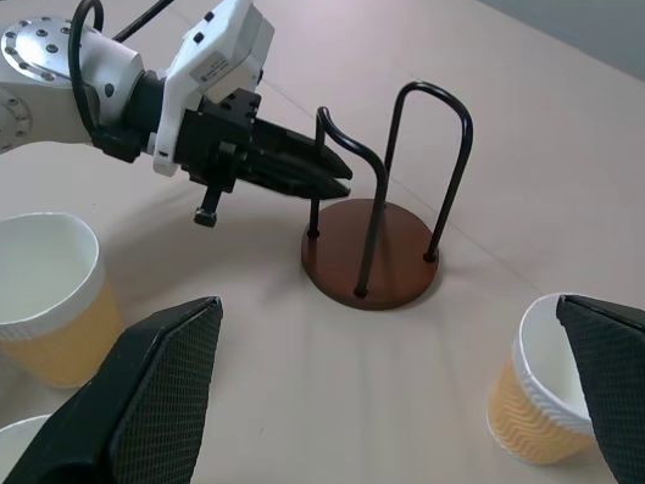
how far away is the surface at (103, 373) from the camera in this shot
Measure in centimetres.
6.9 centimetres.
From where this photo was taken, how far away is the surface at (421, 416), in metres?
0.288 metres.
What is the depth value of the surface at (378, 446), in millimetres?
274 millimetres.
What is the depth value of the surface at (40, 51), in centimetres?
26.2 centimetres.
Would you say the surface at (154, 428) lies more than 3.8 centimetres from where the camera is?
Yes.
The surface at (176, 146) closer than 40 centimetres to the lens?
Yes.
